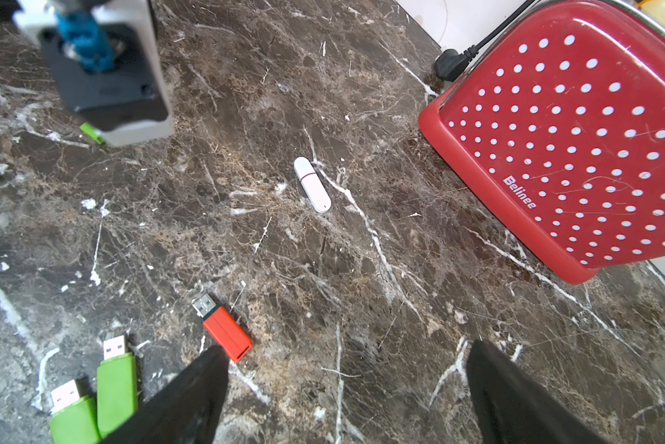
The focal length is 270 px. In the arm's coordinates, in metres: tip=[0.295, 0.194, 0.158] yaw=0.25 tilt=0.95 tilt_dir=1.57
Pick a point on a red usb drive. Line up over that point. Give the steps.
Red usb drive: at (226, 331)
Going straight down, the gripper lands at: (293, 347)
Gap right in the image ~ -0.053 m
Gap up in the image ~ 0.010 m
Image right, in the arm's axes = (cos(yaw), sin(yaw)) = (cos(0.25), sin(0.25)) = (0.969, 0.247)
Image up, in the arm's axes = (-sin(yaw), cos(yaw)) = (-0.247, 0.969)
Move = gap right * image right + gap up * image up = -0.053 * (0.969, 0.247) + 0.010 * (-0.247, 0.969) = (-0.054, -0.003) m
Goal = tip + move = (0.295, 0.194) + (-0.054, -0.003) = (0.241, 0.191) m
Length of the move = sqrt((-0.054)**2 + (-0.003)**2) = 0.054 m
Lined up to begin with (within 0.02 m)? 0.054 >= 0.02, so no
